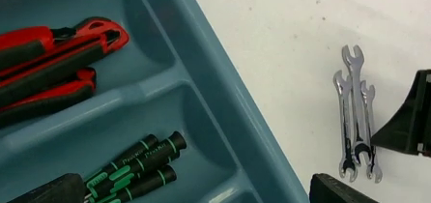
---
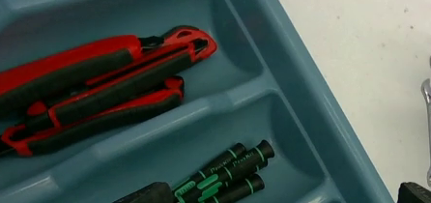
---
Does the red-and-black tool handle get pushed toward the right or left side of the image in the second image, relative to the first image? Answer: Right.
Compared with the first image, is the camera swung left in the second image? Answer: Yes.
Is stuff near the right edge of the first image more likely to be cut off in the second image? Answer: Yes.
